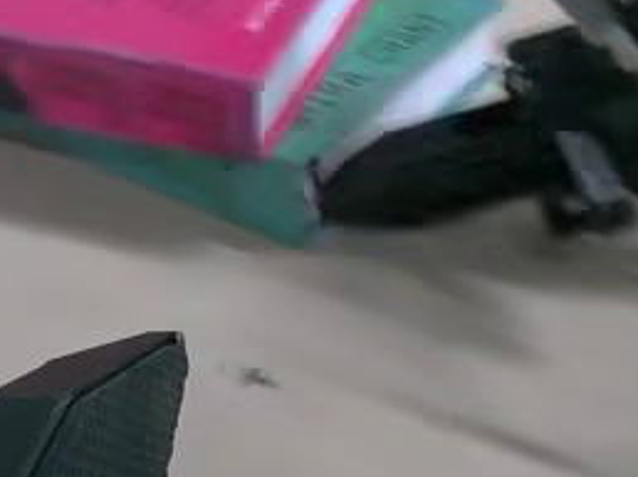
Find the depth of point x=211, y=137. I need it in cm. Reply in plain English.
Point x=211, y=137 appears at a camera distance of 30.3 cm.
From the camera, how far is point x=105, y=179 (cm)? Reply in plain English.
The distance from the camera to point x=105, y=179 comes out to 33.5 cm.
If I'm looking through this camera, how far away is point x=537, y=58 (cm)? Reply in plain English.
The depth of point x=537, y=58 is 30.5 cm.
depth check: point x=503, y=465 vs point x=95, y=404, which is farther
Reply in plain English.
Seen from the camera, of point x=503, y=465 and point x=95, y=404 the further one is point x=503, y=465.
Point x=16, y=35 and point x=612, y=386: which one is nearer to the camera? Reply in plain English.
Comparing how far point x=16, y=35 and point x=612, y=386 are from the camera, the nearer is point x=612, y=386.
